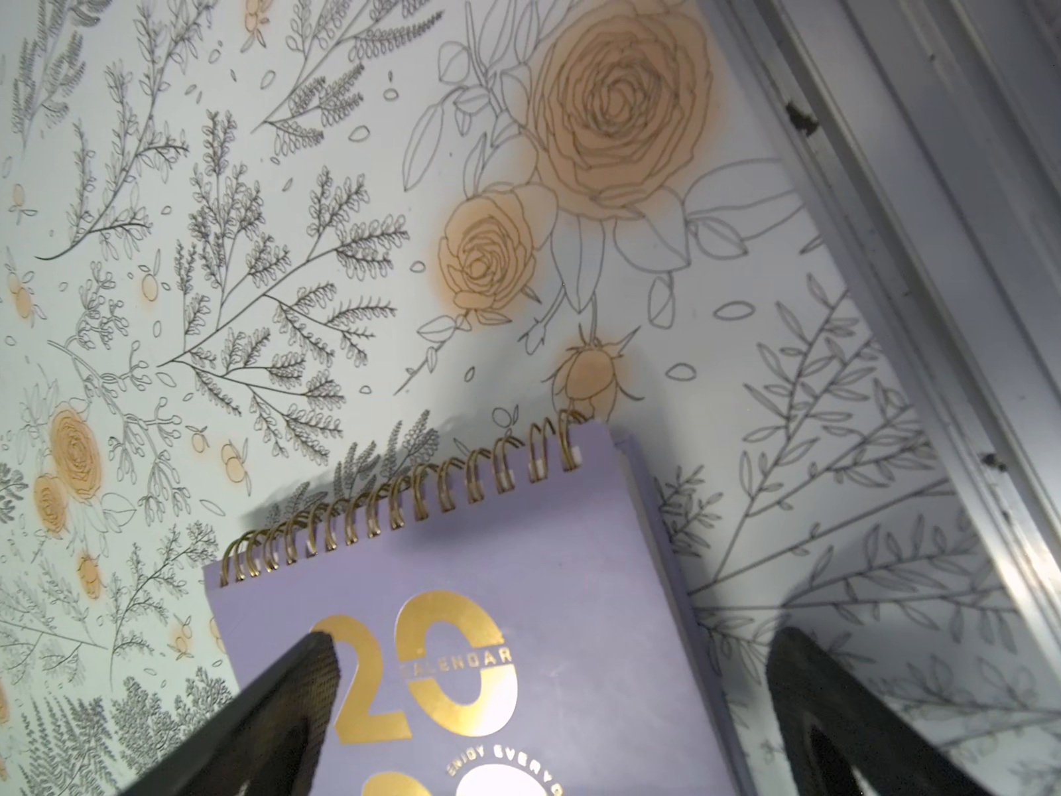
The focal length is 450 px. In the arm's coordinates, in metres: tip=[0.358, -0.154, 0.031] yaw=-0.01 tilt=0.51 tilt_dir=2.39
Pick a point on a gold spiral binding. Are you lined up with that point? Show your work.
Gold spiral binding: at (370, 501)
Going straight down, the gripper lands at: (559, 638)
Error right in the image ≈ -0.054 m
Error up in the image ≈ 0.022 m
Image right, in the arm's axes = (cos(yaw), sin(yaw)) = (cos(-0.01), sin(-0.01)) = (1.000, -0.010)
Image up, in the arm's axes = (-sin(yaw), cos(yaw)) = (0.010, 1.000)
Move = error right × image right + error up × image up = -0.054 × (1.000, -0.010) + 0.022 × (0.010, 1.000) = (-0.054, 0.023) m
Target = tip + move = (0.358, -0.154) + (-0.054, 0.023) = (0.304, -0.131) m
Distance to move = √((-0.054)² + 0.023²) = 0.059 m
Lined up (within 0.02 m)? 0.059 ≥ 0.02, so no
